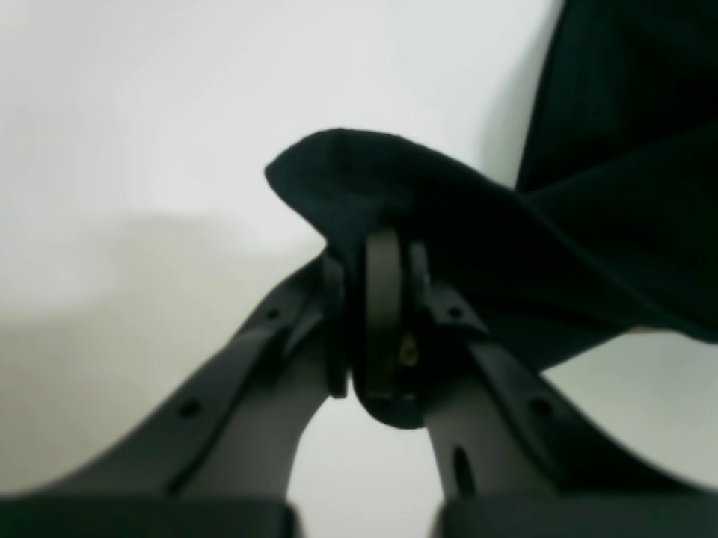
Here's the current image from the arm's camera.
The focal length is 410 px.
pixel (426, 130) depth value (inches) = 7.0
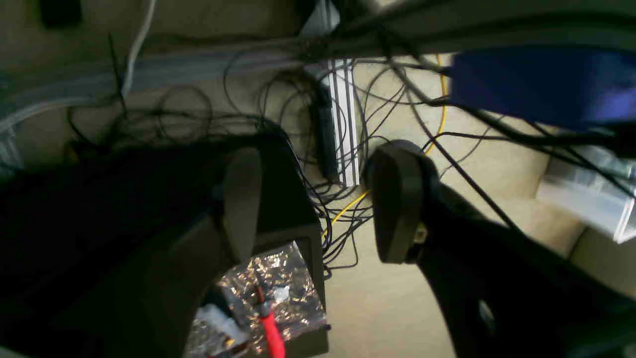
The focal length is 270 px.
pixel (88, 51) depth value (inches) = 17.4
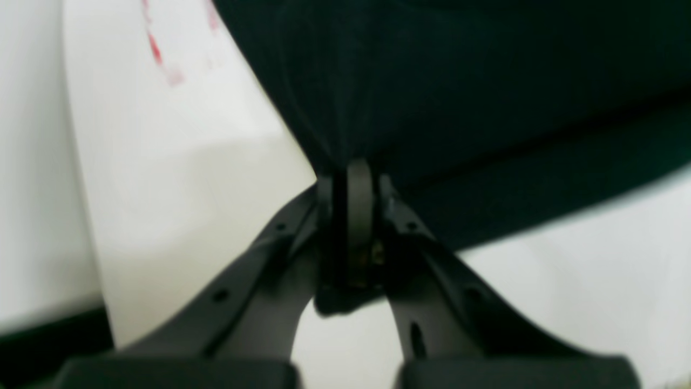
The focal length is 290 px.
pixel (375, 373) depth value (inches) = 9.3
